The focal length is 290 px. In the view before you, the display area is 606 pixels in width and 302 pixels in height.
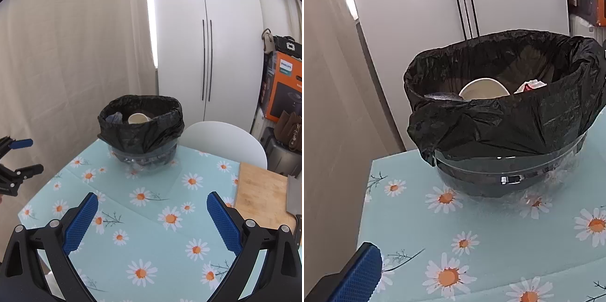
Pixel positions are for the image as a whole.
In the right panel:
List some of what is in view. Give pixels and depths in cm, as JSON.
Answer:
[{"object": "tabletop", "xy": [544, 257], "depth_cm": 32.1}]

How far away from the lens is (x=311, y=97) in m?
0.735

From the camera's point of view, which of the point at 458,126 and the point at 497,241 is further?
the point at 497,241

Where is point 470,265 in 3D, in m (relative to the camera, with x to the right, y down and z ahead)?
(0.017, 0.143, 0.339)

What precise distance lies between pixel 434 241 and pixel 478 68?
286mm

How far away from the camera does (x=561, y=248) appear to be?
1.064 feet

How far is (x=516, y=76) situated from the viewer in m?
0.480

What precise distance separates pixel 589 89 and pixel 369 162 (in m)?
0.910

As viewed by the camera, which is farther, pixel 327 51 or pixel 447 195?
pixel 327 51

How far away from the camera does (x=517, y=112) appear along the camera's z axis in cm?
26.4

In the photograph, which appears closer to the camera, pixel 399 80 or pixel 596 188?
pixel 596 188

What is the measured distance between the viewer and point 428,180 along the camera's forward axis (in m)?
0.483

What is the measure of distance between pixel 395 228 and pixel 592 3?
118.3cm

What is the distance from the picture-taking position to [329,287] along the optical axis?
8.1 centimetres

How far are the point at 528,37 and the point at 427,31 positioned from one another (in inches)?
38.27

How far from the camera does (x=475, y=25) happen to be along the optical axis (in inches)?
50.40

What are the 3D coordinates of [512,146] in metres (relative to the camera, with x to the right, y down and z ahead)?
(0.059, -0.004, 0.291)

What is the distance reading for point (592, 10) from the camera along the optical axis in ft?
3.440
